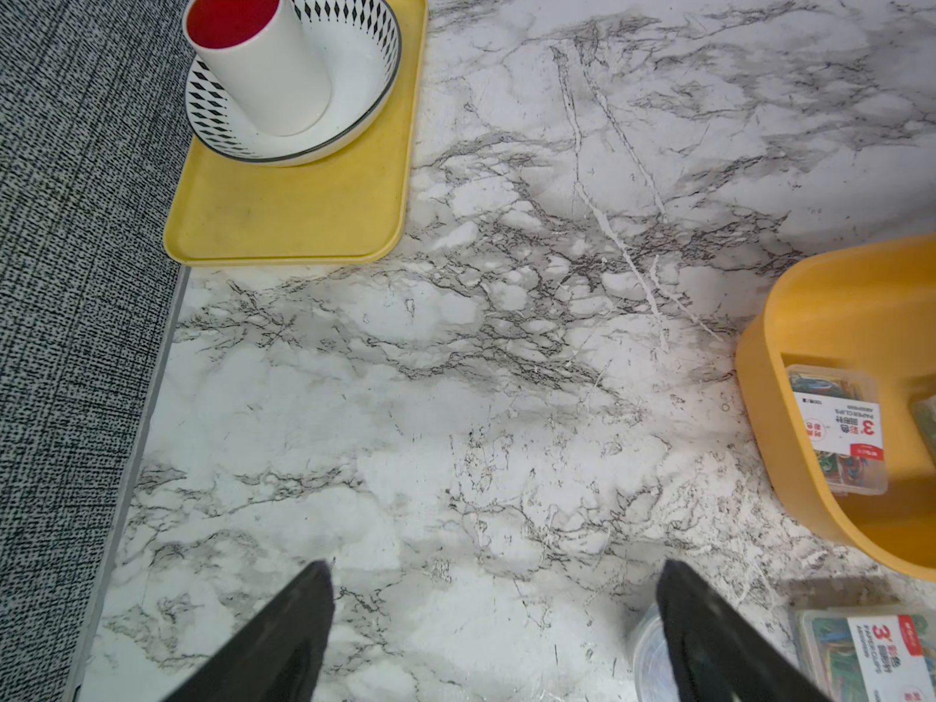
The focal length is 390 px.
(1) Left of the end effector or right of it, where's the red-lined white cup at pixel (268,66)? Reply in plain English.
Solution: Confirmed: left.
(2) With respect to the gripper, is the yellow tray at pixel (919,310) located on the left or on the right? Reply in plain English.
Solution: I'm going with right.
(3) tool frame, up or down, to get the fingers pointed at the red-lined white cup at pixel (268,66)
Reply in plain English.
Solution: For pointing at the red-lined white cup at pixel (268,66), the required vertical shift in the gripper's frame is up.
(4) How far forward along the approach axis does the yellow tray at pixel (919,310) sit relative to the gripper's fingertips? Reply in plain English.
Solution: The yellow tray at pixel (919,310) is 192 mm ahead.
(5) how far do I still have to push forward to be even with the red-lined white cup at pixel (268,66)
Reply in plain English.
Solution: About 308 mm.
